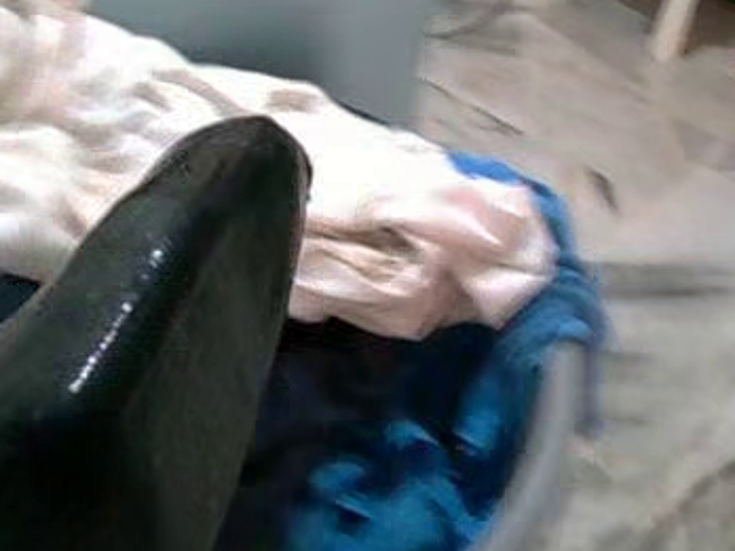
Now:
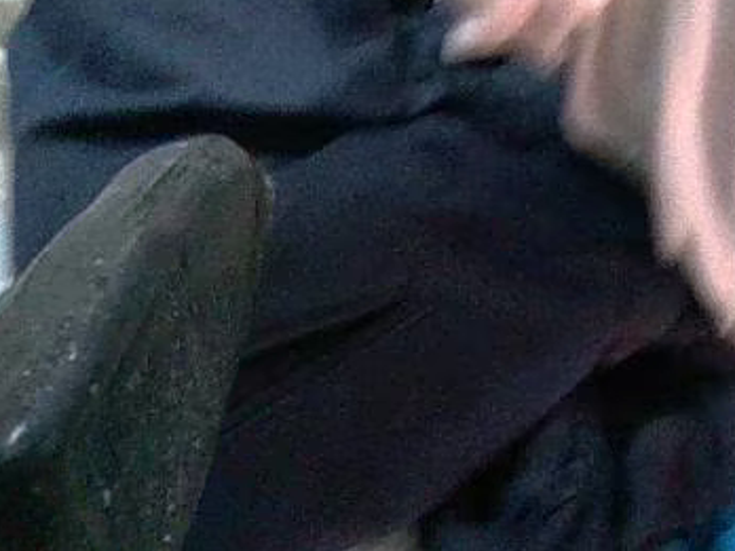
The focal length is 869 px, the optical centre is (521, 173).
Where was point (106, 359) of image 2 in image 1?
on the gripper
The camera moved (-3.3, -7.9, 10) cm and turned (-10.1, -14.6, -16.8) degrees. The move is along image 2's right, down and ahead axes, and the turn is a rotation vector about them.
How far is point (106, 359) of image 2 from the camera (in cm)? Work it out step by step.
Match in image 1: it moves with the camera, so can't triangulate
Depth by eye ≈ 6.3 cm
